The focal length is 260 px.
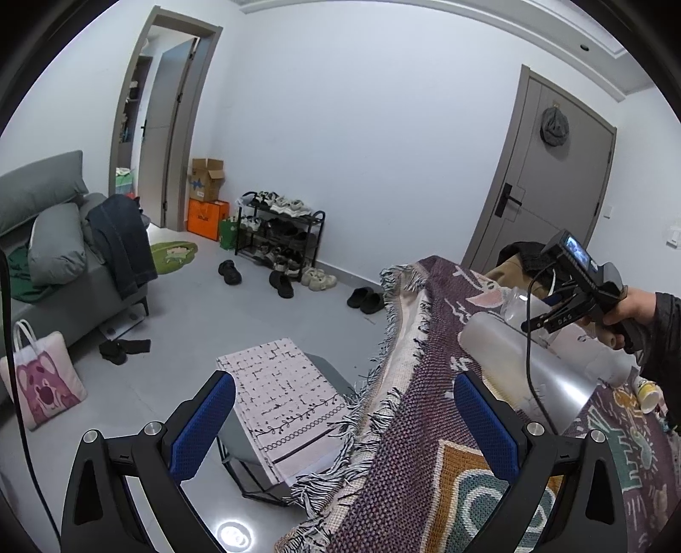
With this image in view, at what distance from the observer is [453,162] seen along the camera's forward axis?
141.1 cm

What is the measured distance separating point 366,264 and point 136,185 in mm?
2785

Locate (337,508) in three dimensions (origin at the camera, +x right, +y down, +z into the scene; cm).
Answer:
(-0.3, 13.2, 12.3)

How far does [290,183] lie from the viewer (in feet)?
5.958

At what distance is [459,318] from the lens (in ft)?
1.252

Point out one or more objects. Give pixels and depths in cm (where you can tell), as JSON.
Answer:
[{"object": "shoe rack", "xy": [281, 230], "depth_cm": 179.2}, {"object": "pink bag", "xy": [43, 383]}, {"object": "small patterned stool", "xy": [285, 400], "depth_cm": 53.4}, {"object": "grey door", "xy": [549, 179], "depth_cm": 119.9}, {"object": "grey sofa", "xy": [89, 301]}]

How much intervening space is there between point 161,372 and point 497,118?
2.330 metres

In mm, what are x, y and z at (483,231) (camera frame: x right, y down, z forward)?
(929, -421, 1520)

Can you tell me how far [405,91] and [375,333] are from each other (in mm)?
1604

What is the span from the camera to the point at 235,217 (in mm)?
1985

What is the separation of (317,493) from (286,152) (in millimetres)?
2020

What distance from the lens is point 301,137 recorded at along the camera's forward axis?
1638mm

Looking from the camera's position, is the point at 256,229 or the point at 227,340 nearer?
the point at 227,340

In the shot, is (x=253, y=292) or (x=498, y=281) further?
(x=253, y=292)

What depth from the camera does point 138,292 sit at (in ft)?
3.192

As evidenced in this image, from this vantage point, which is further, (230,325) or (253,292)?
(253,292)

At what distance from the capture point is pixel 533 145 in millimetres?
1151

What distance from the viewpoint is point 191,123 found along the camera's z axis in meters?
1.630
